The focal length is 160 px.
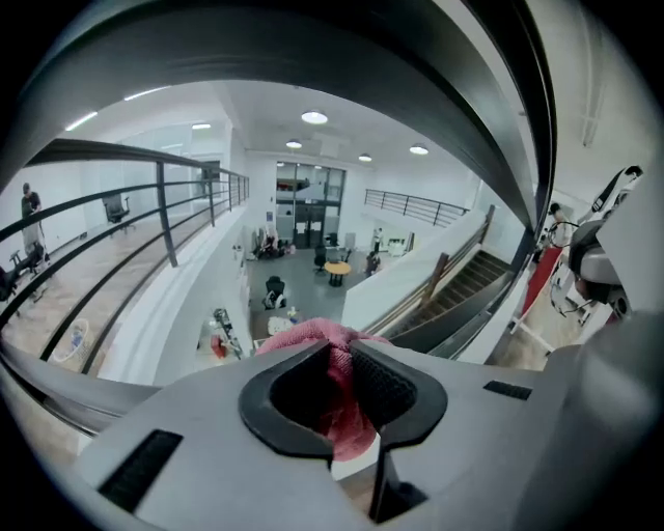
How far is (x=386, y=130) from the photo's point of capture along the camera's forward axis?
4612 millimetres

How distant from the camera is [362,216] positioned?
9.261 meters

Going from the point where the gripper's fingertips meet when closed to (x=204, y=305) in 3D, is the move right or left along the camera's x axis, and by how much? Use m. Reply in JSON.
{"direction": "left", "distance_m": 1.131}

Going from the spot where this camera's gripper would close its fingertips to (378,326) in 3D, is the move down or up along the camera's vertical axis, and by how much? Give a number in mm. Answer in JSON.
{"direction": "down", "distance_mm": 1193}

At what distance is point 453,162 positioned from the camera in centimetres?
412.8

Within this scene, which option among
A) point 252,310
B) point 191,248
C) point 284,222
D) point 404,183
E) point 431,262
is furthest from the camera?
point 284,222

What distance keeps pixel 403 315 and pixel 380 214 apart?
584.5cm

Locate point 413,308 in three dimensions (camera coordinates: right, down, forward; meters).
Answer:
(1.742, 1.021, 3.376)

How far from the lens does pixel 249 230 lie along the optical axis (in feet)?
22.610

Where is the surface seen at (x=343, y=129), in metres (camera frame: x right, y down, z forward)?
(0.225, -5.374, 5.086)

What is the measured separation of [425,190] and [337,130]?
4.283 meters

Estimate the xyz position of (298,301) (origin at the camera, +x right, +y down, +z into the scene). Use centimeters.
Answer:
(-132.8, 122.6, 507.7)

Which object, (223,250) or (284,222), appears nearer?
(223,250)

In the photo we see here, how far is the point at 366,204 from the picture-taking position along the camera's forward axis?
8683mm

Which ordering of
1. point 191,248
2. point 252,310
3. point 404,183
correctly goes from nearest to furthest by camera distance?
point 191,248
point 252,310
point 404,183

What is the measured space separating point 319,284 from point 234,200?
409.2 centimetres

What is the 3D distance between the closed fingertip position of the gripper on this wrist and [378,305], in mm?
2800

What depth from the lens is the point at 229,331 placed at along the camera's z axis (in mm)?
2794

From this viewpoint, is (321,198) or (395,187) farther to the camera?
(321,198)

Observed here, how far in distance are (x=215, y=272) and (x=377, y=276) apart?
2180 mm

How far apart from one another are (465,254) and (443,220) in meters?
1.875

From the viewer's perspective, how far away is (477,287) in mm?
3044

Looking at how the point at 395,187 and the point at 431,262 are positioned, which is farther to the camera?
the point at 395,187

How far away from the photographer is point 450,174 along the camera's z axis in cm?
436.1

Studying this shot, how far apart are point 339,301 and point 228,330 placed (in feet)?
11.497

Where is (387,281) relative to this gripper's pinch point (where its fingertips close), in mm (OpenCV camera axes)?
(816, 231, 2446)

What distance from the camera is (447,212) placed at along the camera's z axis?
463.0 cm
